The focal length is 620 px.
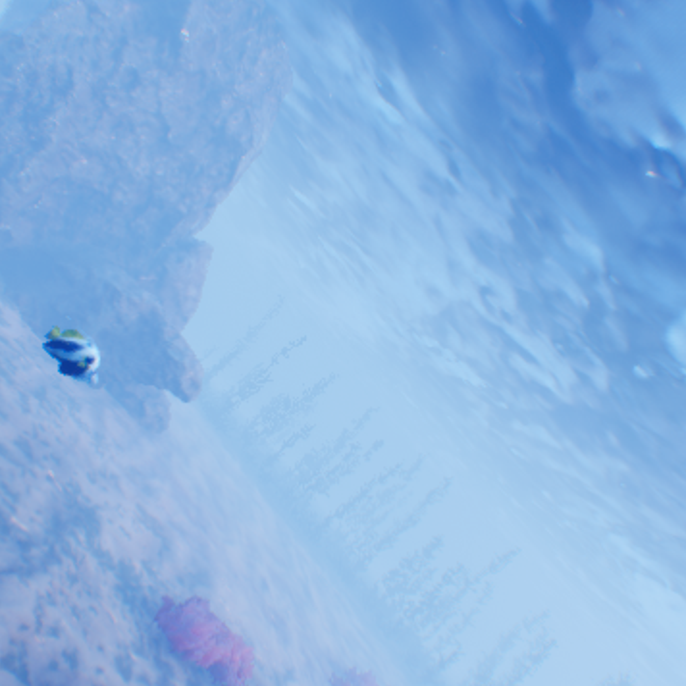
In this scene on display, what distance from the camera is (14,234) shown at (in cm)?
1902

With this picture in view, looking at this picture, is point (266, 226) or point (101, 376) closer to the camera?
point (101, 376)

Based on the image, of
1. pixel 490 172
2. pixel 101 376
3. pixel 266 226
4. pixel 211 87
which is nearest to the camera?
pixel 490 172

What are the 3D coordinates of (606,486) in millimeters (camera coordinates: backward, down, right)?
(-28749, 6527, 11802)

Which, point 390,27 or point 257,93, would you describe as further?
point 257,93

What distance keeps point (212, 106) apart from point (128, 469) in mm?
12805

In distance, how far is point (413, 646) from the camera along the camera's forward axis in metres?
36.1

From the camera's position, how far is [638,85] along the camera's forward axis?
1121 cm

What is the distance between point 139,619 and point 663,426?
16.5 m

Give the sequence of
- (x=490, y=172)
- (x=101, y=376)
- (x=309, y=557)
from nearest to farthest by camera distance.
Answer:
1. (x=490, y=172)
2. (x=101, y=376)
3. (x=309, y=557)

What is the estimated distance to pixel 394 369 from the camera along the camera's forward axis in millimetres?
53216

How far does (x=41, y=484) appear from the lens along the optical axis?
1110cm

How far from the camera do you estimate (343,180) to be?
28084 mm

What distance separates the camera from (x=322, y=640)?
20.8 metres

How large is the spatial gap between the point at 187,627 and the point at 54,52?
15817mm

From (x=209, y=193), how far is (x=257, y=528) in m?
13.3

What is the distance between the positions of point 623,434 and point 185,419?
61.4 feet

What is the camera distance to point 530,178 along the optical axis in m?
15.9

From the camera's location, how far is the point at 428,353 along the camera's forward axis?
38.6m

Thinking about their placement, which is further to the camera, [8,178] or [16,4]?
[16,4]

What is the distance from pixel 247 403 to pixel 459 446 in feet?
93.4

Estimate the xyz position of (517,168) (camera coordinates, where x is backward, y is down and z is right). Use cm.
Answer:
(-1612, -445, 438)

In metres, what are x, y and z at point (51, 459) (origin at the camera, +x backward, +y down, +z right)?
(-12.28, 2.40, -6.04)
